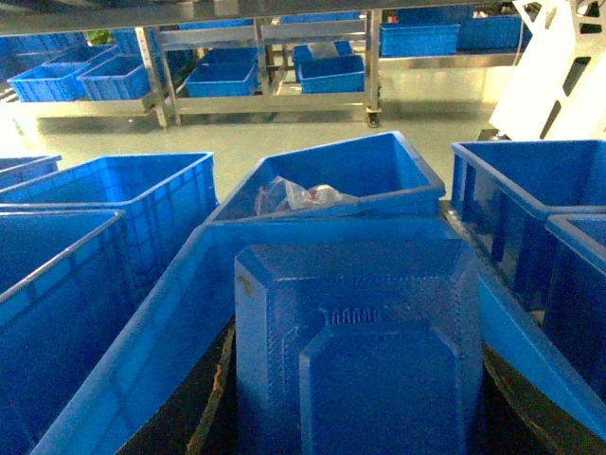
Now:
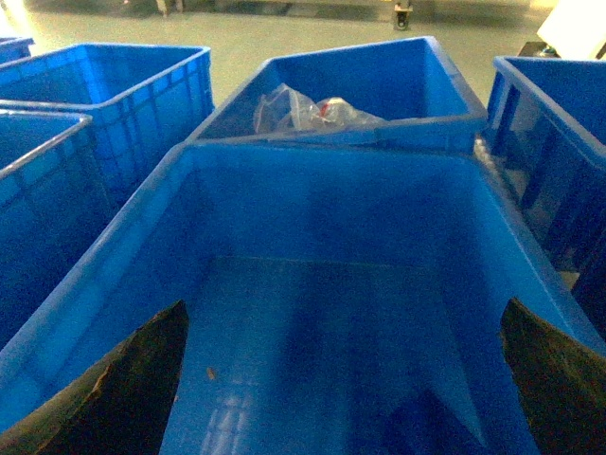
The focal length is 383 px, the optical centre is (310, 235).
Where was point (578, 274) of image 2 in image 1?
[544, 311]
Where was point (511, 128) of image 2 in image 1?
[474, 199]
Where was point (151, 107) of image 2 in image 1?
[167, 202]
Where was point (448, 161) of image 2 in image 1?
[419, 222]
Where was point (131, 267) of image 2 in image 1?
[172, 319]
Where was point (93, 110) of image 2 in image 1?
[124, 205]
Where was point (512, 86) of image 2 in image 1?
[468, 165]
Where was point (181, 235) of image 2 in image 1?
[204, 299]
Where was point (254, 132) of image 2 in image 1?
[256, 216]
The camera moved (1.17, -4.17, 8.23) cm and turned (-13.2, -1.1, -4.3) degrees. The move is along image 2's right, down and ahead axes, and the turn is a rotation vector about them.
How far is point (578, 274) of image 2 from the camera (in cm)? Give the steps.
In image 1: (544, 311)
Lens distortion: small
Without the rotation = (544, 311) rotated by (13.2, 1.1, 4.3) degrees = (545, 240)
Parallax in y = 240 - 274 = -34 px
Pixels from centre = 240 - 235 = 5 px
Depth = (focal length · move down - pixels from centre · move ahead) / parallax = (383 · (-4.17) - 5 · 8.23) / (-34) = (-1597.11 - 41.15) / (-34) = -1638.26 / (-34) = 48.2 cm
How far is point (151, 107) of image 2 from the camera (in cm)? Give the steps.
In image 1: (167, 202)
Lens distortion: small
Without the rotation = (167, 202) rotated by (13.2, 1.1, 4.3) degrees = (175, 99)
Parallax in x = 175 - 151 = 24 px
Pixels from centre = 175 - 310 = -135 px
Depth = (focal length · move right - pixels from centre · move ahead) / parallax = (383 · 1.17 - (-135) · 8.23) / 24 = (448.11 - (-1111.05)) / 24 = 1559.16 / 24 = 65.0 cm
